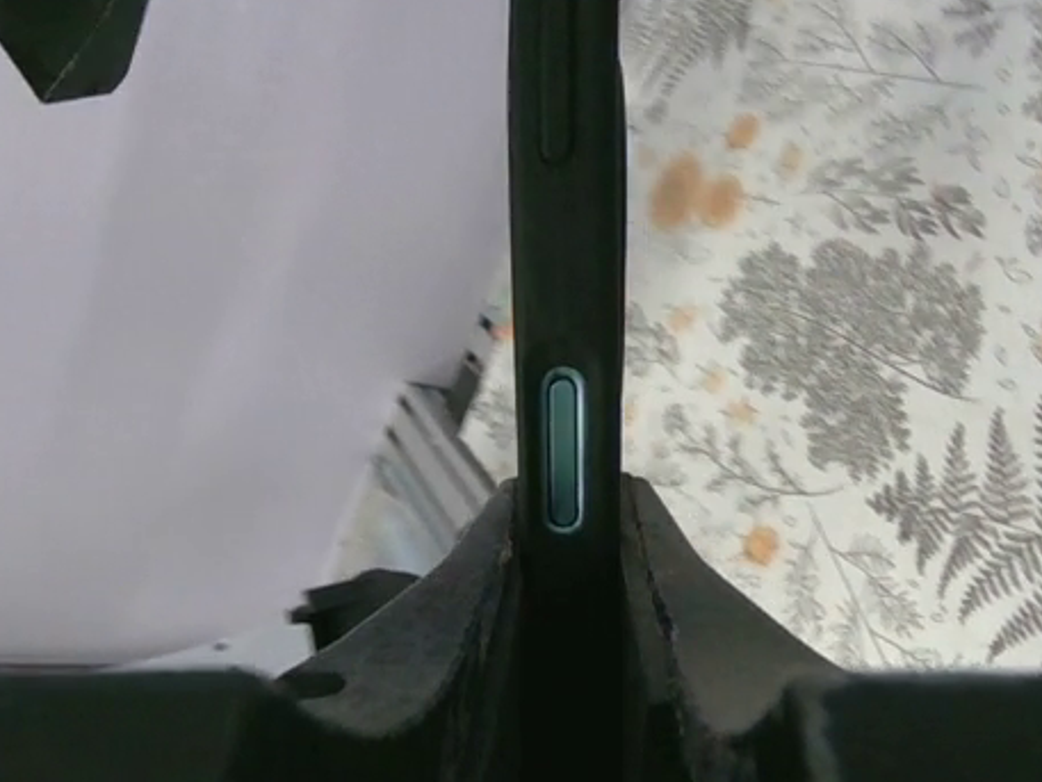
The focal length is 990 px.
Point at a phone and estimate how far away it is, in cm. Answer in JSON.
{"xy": [546, 71], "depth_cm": 10.6}
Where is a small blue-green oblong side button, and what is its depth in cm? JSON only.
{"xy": [559, 384], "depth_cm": 11.0}
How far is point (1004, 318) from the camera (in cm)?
38.4
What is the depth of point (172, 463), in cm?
73.8
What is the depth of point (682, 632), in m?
0.085
